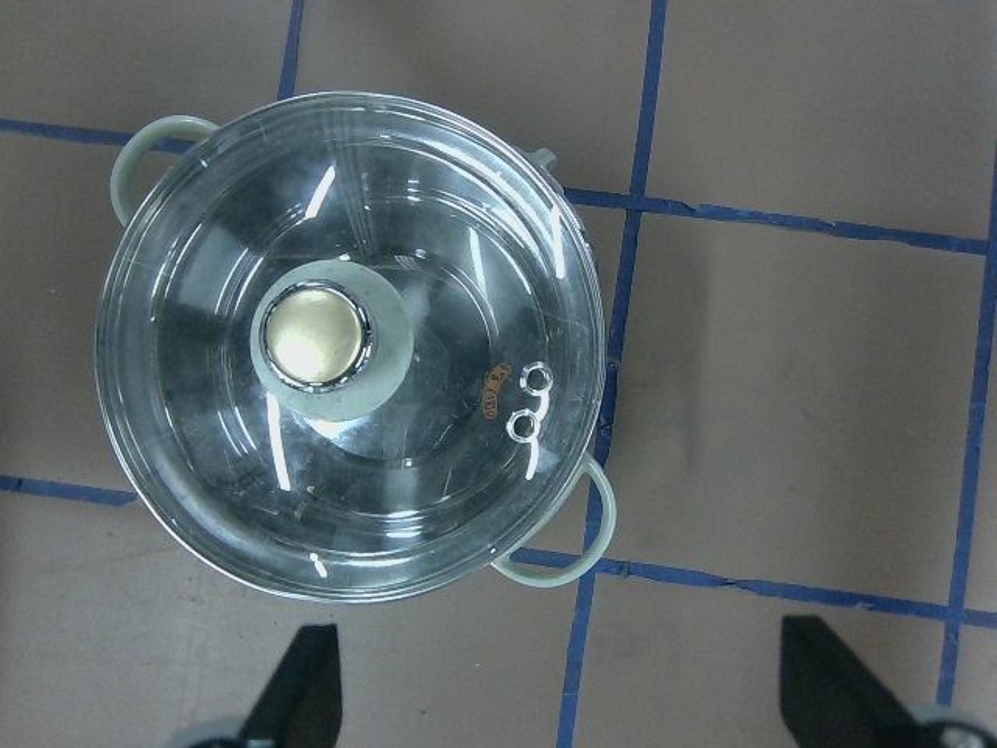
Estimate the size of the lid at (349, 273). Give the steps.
Real span ≈ 23.7 cm
Edge pixels: (349, 94), (349, 599)
Span in pixels = 599 - 94 = 505 px
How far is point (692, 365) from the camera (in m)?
0.47
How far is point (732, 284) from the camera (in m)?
0.47
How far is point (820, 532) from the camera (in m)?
0.46
